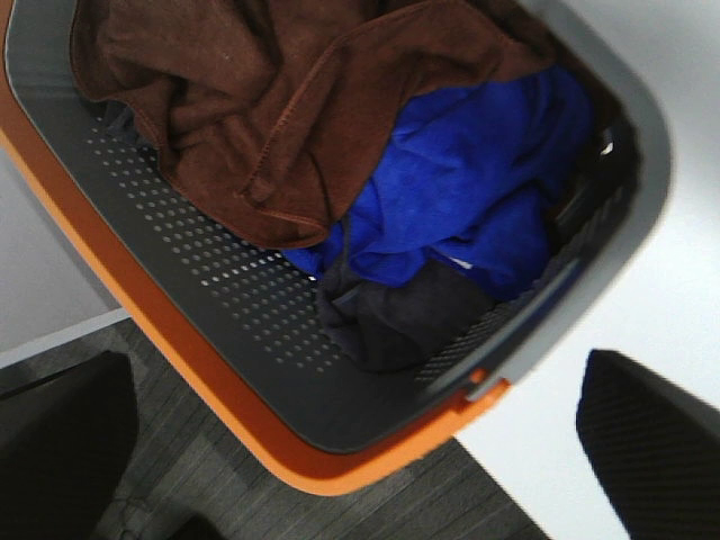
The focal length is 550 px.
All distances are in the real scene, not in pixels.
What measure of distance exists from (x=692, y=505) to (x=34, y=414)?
10.3 cm

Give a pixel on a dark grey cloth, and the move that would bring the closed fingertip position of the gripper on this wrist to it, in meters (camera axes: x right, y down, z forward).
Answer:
[405,320], offset (0.033, 0.019, 0.258)

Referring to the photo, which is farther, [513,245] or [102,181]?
[102,181]

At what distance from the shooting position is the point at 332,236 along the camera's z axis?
1.368ft

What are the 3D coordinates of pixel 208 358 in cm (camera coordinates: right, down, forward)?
(-9.0, 6.8, 33.8)

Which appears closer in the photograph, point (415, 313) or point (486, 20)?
point (486, 20)

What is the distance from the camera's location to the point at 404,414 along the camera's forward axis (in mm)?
296

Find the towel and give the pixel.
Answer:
(281, 101)

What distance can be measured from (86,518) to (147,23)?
350mm

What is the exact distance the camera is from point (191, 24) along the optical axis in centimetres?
36.3

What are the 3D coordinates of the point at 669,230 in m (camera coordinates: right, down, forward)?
(0.201, -0.010, 0.361)

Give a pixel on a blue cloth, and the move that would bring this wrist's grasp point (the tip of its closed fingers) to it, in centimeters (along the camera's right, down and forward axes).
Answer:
(473,191), offset (6.9, -6.4, 21.0)

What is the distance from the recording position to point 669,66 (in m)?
0.345

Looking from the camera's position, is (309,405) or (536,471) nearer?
(309,405)

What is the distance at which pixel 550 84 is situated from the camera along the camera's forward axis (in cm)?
32.7

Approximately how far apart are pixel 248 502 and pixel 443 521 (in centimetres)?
59.8

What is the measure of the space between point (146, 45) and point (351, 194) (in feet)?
0.569

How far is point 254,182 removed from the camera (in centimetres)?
32.0

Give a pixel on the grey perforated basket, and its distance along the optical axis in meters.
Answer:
[203, 281], 0.382 meters

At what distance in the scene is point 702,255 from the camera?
355 mm

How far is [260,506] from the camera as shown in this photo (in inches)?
61.52
